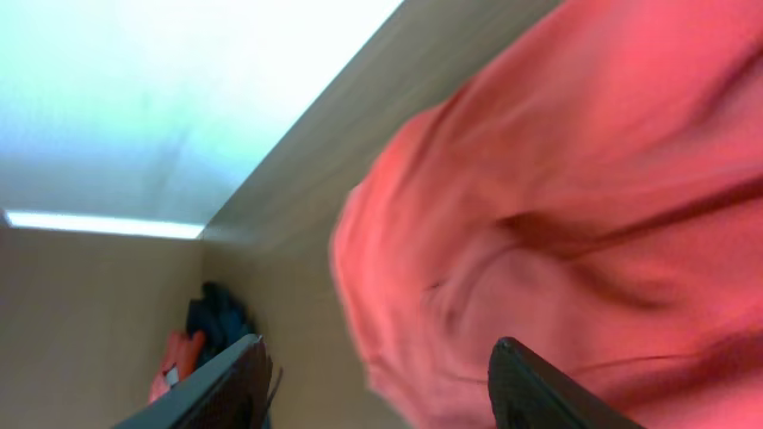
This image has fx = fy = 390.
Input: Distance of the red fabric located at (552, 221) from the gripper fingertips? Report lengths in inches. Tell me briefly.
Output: Distance is 5.3 inches.
